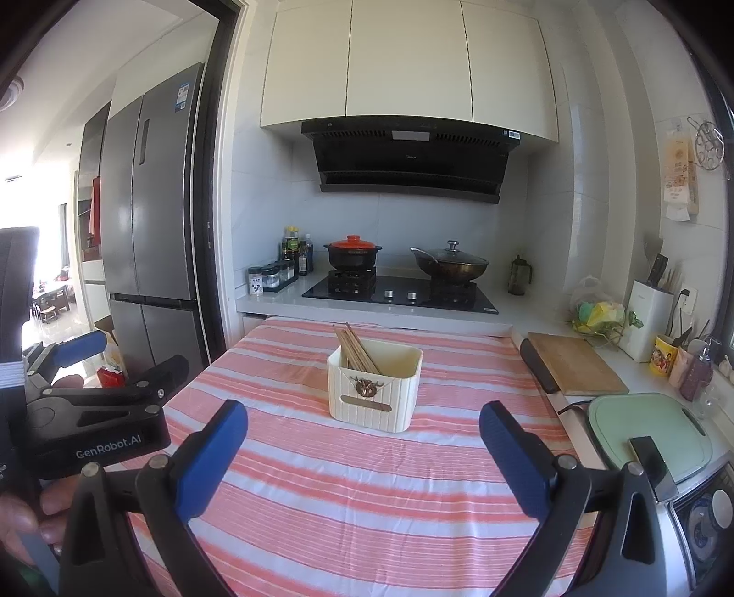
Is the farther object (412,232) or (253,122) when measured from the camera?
(412,232)

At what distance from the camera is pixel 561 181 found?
806 mm

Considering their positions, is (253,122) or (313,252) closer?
(253,122)

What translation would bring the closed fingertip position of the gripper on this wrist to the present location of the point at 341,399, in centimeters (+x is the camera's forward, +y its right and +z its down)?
(37.2, -3.8, 11.4)

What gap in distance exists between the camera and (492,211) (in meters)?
1.249

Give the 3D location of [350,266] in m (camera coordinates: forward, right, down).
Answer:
(1.156, -0.047, -0.213)

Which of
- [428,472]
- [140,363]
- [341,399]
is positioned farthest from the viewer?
[140,363]

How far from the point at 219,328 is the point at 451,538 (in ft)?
3.322

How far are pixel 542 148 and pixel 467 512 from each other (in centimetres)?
136.7

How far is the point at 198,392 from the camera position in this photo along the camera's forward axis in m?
0.552

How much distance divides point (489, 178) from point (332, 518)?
1338 mm

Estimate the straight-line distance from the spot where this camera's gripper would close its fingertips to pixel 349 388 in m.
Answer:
0.368

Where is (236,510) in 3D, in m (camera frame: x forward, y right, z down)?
(0.307, -0.180, 0.278)

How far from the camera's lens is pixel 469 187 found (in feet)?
3.783

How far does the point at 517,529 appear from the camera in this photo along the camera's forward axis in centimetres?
27.1

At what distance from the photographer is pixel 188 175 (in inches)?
32.07

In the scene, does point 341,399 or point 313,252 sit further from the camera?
point 313,252

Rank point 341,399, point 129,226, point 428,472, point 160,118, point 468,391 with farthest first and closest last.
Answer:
point 129,226, point 160,118, point 468,391, point 341,399, point 428,472

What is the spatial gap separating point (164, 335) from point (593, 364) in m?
1.652

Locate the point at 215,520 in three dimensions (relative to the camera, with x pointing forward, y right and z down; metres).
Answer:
(0.280, -0.207, 0.286)

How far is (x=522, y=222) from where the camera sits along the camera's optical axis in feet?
4.036

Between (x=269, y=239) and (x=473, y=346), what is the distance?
989 mm

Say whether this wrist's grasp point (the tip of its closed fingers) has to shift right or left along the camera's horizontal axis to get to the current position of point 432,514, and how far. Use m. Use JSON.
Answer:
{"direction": "right", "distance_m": 0.100}

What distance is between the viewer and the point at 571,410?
0.430m

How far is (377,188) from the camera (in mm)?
1254

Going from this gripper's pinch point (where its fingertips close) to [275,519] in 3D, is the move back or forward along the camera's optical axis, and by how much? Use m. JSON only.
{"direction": "forward", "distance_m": 0.175}

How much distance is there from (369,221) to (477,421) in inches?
45.00
